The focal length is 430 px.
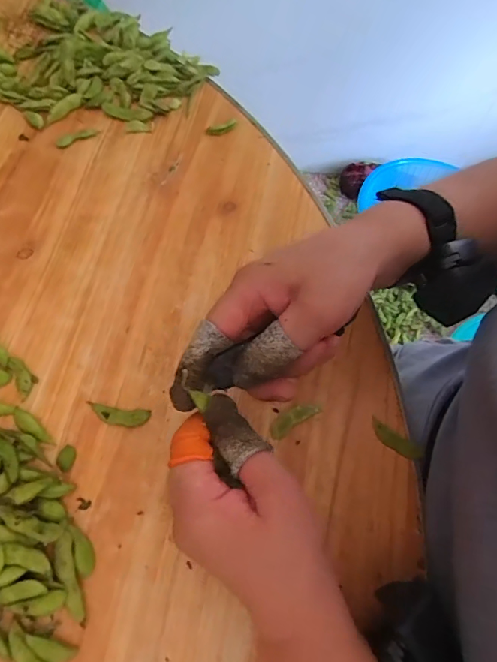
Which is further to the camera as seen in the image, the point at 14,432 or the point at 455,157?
the point at 455,157

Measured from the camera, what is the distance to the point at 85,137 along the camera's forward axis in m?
0.414

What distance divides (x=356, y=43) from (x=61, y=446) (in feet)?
4.043

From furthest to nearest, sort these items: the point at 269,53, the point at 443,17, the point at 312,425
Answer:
the point at 269,53 → the point at 443,17 → the point at 312,425

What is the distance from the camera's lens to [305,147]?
1.376 metres

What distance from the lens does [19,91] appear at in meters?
0.428

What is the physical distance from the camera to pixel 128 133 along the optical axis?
421 millimetres

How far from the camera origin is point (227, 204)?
39.5 centimetres

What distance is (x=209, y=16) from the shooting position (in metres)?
1.130

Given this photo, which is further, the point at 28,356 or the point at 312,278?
the point at 28,356

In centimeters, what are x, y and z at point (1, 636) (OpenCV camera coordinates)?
(-14.3, 17.7, 25.2)

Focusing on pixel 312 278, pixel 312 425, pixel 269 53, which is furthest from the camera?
pixel 269 53

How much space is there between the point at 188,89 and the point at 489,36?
1005 mm

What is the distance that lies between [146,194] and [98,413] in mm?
202

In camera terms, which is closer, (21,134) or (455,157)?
(21,134)

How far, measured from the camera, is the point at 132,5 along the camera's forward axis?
114.5 cm

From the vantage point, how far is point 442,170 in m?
1.308

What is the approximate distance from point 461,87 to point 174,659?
1402 mm

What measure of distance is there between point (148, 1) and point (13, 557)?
4.338 feet

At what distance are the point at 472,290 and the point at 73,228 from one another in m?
0.316

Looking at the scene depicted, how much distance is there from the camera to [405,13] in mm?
1041

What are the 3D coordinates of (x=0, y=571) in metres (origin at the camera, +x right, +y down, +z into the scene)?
(-0.143, 0.139, 0.251)

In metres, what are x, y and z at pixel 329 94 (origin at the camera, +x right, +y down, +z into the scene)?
(0.234, -0.684, 1.257)
